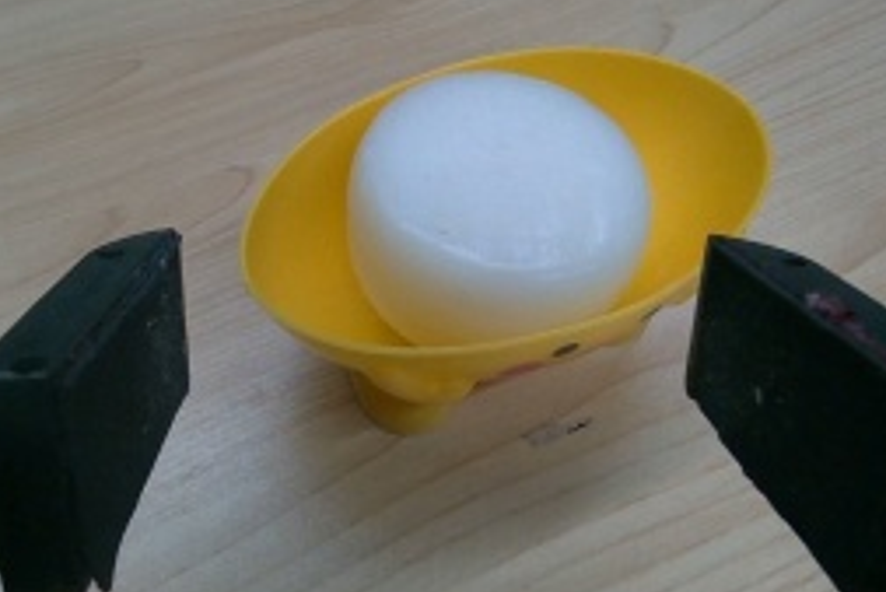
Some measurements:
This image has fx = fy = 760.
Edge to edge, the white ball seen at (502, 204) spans 6.4 cm.
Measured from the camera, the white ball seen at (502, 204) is 15.4 cm away.
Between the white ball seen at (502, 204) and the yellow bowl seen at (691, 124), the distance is 7.1 cm.
